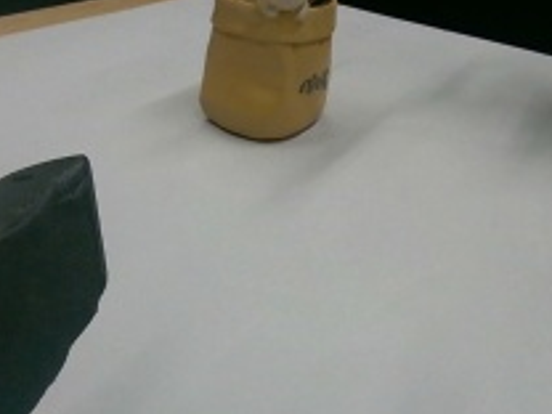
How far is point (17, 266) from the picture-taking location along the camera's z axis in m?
0.07

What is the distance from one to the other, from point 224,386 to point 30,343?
0.435ft

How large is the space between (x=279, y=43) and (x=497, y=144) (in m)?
0.17

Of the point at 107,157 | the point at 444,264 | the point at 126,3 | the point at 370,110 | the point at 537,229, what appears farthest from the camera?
the point at 126,3

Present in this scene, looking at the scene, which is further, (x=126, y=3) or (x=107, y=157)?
(x=126, y=3)

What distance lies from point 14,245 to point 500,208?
286mm

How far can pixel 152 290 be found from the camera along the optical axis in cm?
23.6

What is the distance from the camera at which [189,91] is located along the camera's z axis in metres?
0.41

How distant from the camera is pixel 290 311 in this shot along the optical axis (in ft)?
0.76

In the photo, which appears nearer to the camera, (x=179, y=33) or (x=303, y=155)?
(x=303, y=155)

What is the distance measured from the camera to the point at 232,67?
0.33 metres

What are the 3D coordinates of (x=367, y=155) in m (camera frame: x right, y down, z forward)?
(0.057, -0.032, 0.351)

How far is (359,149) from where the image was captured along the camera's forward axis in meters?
0.36

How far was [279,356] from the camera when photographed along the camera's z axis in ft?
0.69

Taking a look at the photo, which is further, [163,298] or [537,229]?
[537,229]

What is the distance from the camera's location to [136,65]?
17.33 inches

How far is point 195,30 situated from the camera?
20.70 inches

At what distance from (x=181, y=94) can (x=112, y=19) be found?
170 millimetres

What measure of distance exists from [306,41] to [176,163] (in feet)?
0.33

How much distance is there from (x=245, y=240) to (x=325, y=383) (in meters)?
0.09

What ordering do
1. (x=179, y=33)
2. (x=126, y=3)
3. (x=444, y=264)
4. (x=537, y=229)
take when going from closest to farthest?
(x=444, y=264), (x=537, y=229), (x=179, y=33), (x=126, y=3)

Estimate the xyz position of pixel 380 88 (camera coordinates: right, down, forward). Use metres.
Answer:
(0.083, -0.093, 0.450)

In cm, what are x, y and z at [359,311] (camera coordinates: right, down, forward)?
(3.5, 4.3, 23.4)
